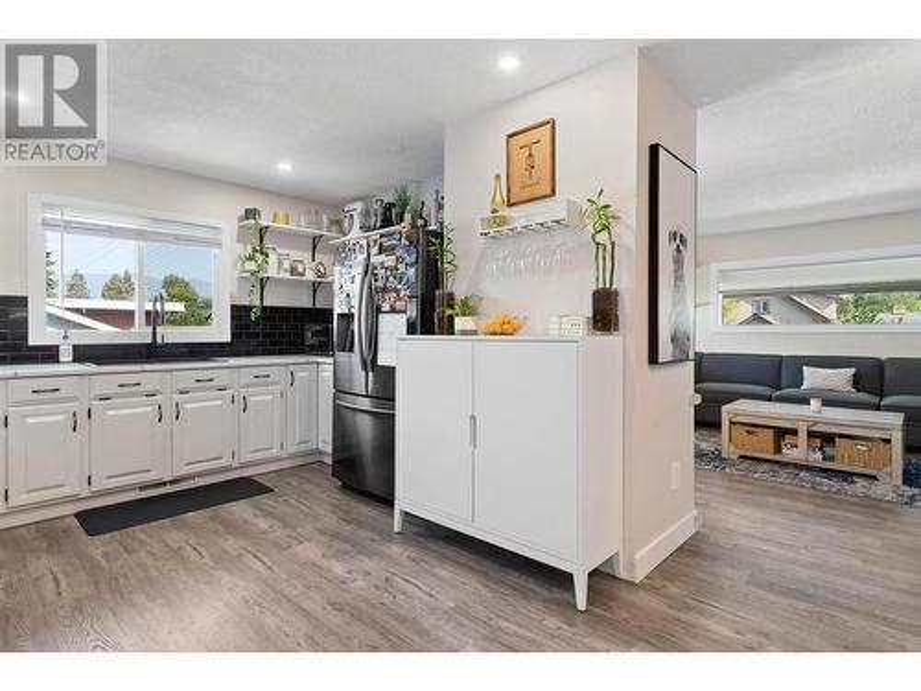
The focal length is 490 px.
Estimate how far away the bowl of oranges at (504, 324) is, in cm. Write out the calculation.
Edge pixels: (479, 325), (523, 324)
True span ~ 22.6 cm
Apparent span = sqrt((523 - 479)**2 + (325 - 324)**2) = 44 px
Depth = focal length * true span / apparent span = 490 * 22.6 / 44 = 251.7 cm
